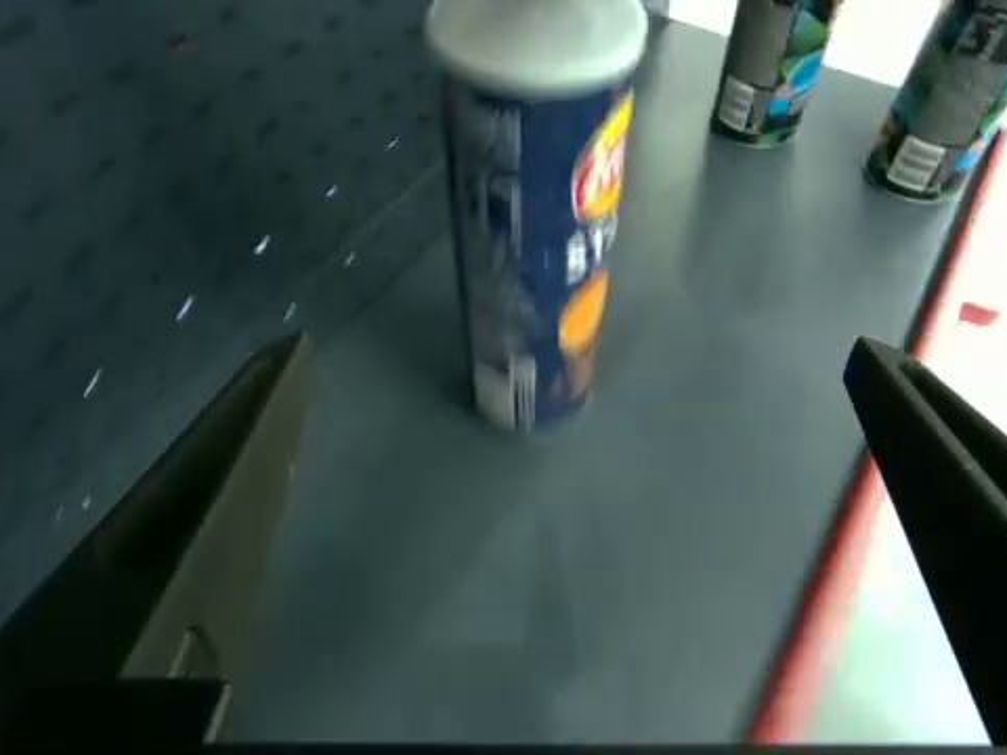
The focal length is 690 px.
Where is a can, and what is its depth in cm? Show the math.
Location: (760, 84)
Endpoints: (727, 55), (816, 78)
Apparent size = sqrt((816 - 727)^2 + (78 - 55)^2) = 92 px
Actual size: about 6.5 cm
Distance from the camera = focal length * actual size / apparent size = 690 * 6.5 / 92 = 48.8 cm
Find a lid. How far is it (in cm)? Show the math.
Location: (556, 49)
Endpoints: (431, 48), (643, 48)
Apparent size = 643 - 431 = 212 px
Actual size: about 6.6 cm
Distance from the camera = focal length * actual size / apparent size = 690 * 6.6 / 212 = 21.5 cm
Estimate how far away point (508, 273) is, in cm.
27.0
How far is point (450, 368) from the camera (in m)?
0.397
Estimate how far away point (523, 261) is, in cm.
26.4
